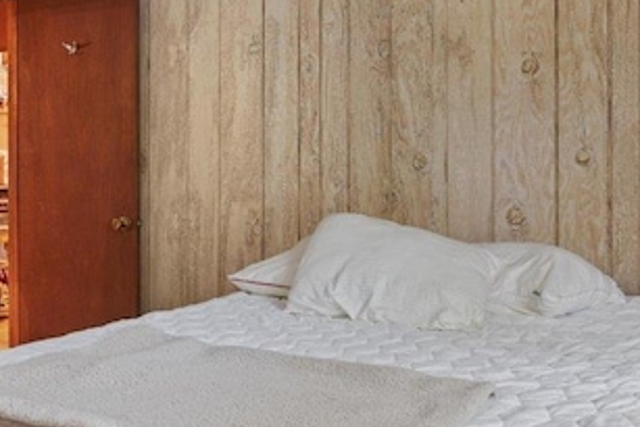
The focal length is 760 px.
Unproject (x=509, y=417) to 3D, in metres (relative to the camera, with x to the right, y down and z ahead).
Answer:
(0.33, 0.36, 1.36)

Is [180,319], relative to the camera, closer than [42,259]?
Yes

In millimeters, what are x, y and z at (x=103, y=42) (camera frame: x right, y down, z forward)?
(-1006, -793, 3464)

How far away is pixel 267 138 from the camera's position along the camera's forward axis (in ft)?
10.6

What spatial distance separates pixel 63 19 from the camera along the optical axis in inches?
140

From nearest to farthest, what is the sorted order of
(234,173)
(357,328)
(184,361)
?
(184,361) < (357,328) < (234,173)

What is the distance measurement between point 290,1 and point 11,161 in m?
1.70

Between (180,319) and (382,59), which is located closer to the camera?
(180,319)

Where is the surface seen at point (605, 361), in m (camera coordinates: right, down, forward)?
(0.64, 0.33, 1.73)

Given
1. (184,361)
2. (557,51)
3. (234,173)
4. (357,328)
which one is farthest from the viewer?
(234,173)

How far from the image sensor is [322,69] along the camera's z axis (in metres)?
3.09

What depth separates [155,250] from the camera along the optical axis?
3.51m

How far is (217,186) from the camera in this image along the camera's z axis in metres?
3.34

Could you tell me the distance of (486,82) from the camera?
280 centimetres

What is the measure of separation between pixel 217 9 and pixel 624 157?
5.89 feet

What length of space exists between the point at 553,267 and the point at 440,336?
53cm

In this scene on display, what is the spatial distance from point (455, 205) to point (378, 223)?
362mm

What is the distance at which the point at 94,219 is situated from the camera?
353 cm

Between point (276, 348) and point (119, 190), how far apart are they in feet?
5.83

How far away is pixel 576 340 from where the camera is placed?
197 centimetres

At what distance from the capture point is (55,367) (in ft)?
5.20

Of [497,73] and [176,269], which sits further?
[176,269]

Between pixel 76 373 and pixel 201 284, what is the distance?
1856 millimetres
